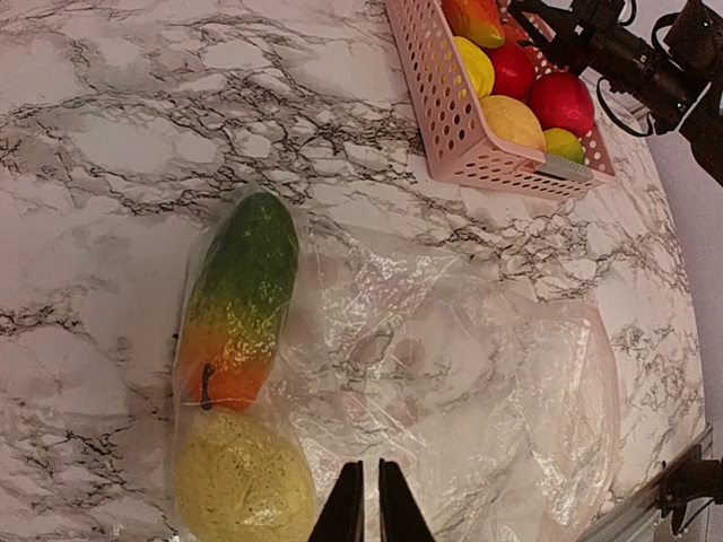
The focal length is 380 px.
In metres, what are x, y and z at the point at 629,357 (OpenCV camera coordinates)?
(0.337, 0.101, 0.406)

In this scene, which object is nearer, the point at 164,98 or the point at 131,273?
the point at 131,273

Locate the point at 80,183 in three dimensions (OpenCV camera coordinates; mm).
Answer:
(-191, -63, 198)

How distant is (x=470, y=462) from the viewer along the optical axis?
0.880 ft

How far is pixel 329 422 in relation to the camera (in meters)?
0.232

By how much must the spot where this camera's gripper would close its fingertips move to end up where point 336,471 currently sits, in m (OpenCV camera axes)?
(-0.022, 0.071, 0.132)

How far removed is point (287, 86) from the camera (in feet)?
0.942

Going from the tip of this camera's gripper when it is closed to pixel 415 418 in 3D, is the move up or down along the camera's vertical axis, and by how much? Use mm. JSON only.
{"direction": "down", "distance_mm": 46}

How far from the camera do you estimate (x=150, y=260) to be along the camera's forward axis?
0.210 m

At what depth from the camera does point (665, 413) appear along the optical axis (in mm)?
430

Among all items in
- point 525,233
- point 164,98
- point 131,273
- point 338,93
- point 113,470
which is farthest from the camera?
point 525,233

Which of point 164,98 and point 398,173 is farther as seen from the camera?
point 398,173

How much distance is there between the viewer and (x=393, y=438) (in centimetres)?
24.8

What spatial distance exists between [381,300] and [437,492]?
151 mm

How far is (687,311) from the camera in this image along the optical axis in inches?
21.67

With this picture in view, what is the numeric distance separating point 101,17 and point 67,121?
0.123 m

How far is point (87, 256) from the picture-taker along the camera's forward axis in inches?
7.55

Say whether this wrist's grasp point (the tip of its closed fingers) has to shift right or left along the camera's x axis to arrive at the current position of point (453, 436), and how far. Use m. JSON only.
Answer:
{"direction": "right", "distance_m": 0.063}

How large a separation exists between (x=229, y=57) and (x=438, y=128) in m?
0.189

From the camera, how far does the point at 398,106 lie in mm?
334

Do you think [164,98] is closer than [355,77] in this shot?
Yes

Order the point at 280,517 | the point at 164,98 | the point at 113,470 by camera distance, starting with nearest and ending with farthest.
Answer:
the point at 280,517, the point at 113,470, the point at 164,98

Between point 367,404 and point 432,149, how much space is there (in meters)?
0.216

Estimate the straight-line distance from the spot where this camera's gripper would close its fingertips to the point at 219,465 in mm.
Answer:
86

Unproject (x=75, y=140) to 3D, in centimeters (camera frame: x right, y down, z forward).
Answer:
(-20.6, -9.7, 20.1)

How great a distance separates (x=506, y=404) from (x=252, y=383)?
220 millimetres

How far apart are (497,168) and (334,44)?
197mm
